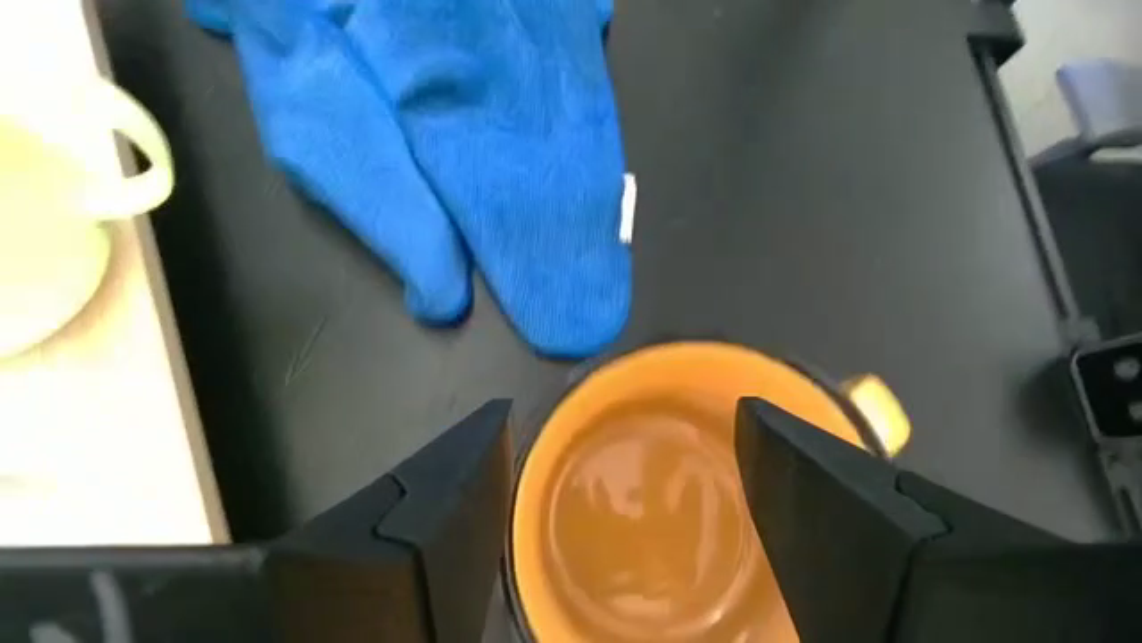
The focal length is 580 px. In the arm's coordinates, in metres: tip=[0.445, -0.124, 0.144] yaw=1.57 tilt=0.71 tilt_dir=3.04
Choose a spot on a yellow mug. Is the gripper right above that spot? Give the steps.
Yellow mug: pixel (61, 197)
Going straight down, the gripper lands at: (586, 473)
Error right in the image ≈ -0.182 m
Error up in the image ≈ 0.090 m
Image right, in the arm's axes = (cos(yaw), sin(yaw)) = (cos(1.57), sin(1.57)) = (0.001, 1.000)
Image up, in the arm's axes = (-sin(yaw), cos(yaw)) = (-1.000, 0.001)
Move = error right × image right + error up × image up = -0.182 × (0.001, 1.000) + 0.090 × (-1.000, 0.001) = (-0.090, -0.182) m
Target = tip + move = (0.445, -0.124) + (-0.090, -0.182) = (0.355, -0.306) m
Distance to move = √((-0.090)² + (-0.182)²) = 0.203 m
Lined up (within 0.02 m)? 0.203 ≥ 0.02, so no
